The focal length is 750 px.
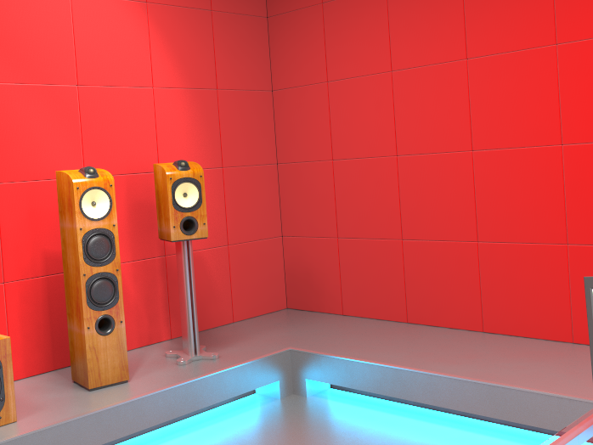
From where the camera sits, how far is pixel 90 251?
3.51 meters

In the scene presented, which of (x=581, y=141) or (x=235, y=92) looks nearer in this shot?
(x=581, y=141)

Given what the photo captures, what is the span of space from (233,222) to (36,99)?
152 centimetres

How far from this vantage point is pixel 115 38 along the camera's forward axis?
4.19 m

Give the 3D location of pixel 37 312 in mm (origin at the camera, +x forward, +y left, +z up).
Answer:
(3879, 1336, -467)

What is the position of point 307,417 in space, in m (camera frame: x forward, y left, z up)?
(3.75, -0.06, -0.96)

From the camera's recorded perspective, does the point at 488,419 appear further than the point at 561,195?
No

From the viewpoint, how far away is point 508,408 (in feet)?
10.7

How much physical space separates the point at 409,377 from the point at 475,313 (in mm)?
816

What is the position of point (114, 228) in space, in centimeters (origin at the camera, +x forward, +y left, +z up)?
(358, 87, -3)

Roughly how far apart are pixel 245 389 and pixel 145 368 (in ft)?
1.71

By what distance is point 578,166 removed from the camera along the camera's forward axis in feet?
12.3

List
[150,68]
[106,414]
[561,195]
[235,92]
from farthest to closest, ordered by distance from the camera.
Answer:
[235,92] → [150,68] → [561,195] → [106,414]

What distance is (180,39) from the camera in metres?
4.53

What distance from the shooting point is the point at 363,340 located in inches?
165

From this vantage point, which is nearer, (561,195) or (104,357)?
(104,357)

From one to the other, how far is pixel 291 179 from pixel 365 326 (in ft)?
3.76

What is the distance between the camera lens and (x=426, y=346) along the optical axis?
397cm

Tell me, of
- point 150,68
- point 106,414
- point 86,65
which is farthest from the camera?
point 150,68

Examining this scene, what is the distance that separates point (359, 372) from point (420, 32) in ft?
6.32

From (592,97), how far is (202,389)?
2.35m

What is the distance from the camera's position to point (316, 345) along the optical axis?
13.6 ft

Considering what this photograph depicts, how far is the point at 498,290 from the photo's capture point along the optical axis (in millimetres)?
4113
